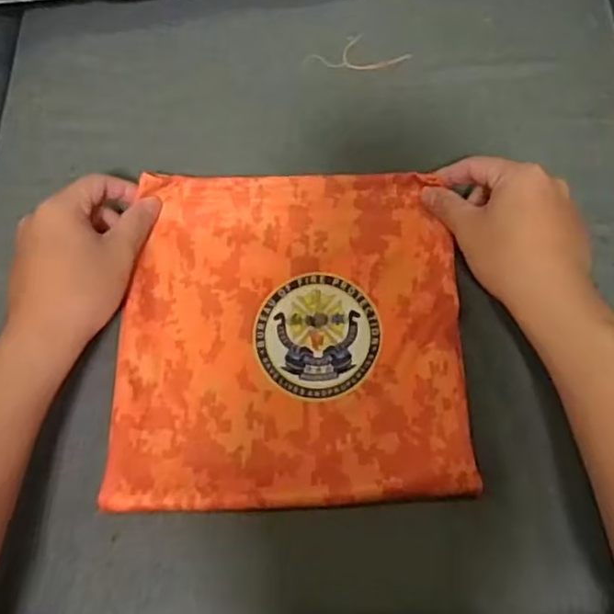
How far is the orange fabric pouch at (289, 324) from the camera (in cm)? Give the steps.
Endpoints: (116, 360), (463, 360)
True span ≈ 23.6 cm
Span in the image = 463 - 116 = 347 px
Focal length ≈ 640 px
Distance from the camera = focal length · true span / span in the image = 640 · 23.6 / 347 = 43.5 cm
